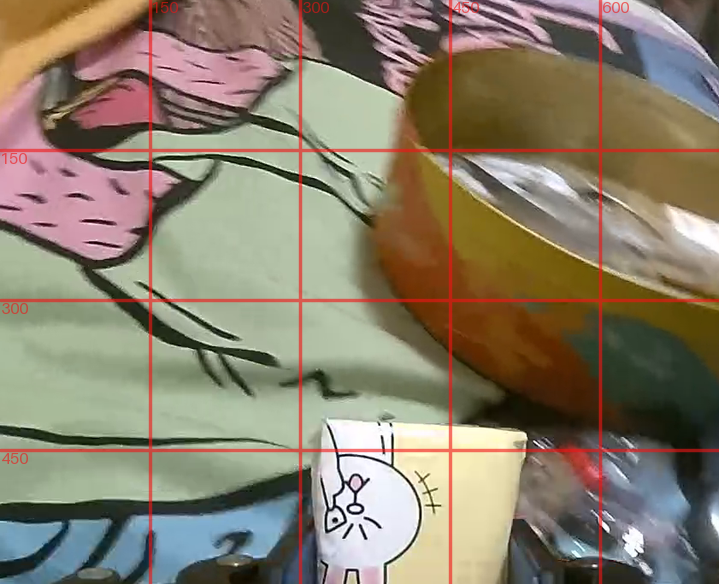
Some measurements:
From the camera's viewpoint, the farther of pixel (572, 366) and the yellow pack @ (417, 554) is pixel (572, 366).
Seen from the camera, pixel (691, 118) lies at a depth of 16 inches.
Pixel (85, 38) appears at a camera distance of 17 inches.
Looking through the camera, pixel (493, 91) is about 16 inches away.
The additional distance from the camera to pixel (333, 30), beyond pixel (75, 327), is 12 inches.
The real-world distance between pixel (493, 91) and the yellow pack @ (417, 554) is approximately 14 inches.
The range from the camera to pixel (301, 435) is 10 inches.
